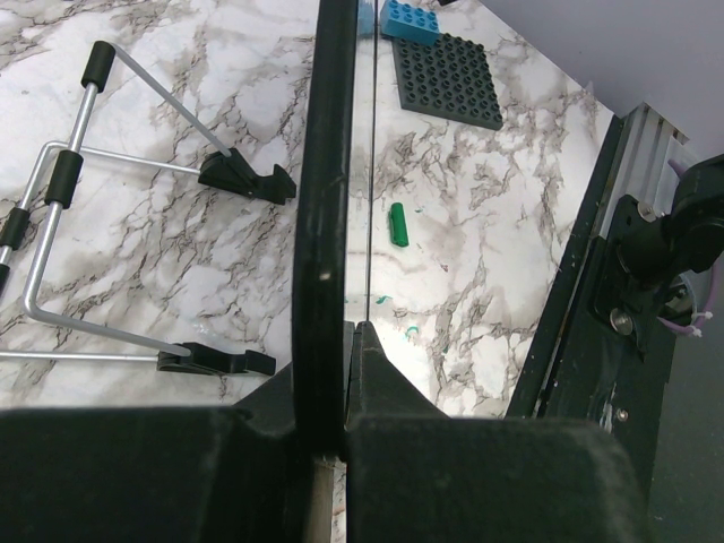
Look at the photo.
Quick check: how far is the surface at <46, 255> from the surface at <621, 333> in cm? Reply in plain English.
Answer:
Roughly 49.1 centimetres.
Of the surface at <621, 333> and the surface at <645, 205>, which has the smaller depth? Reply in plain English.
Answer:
The closer one is the surface at <621, 333>.
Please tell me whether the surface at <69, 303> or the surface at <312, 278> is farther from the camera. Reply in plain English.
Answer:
That's the surface at <69, 303>.
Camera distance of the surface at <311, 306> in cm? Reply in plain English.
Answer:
Approximately 6.7 centimetres.
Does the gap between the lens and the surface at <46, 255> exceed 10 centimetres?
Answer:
yes
